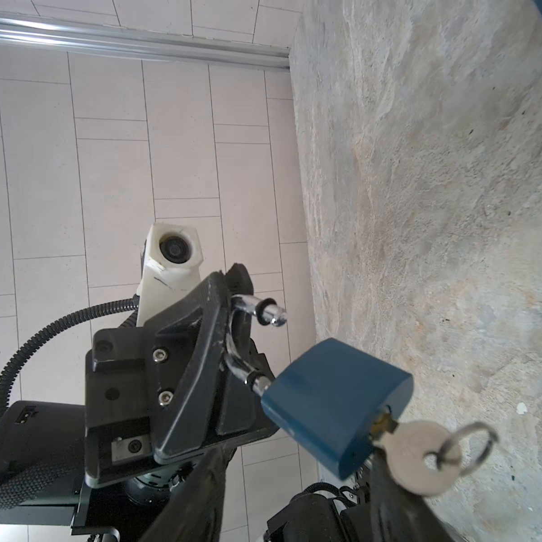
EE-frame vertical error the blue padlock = Up 17 millimeters
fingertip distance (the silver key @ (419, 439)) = 40 millimeters
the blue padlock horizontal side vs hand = Right
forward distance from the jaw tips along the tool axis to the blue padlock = 14 millimeters
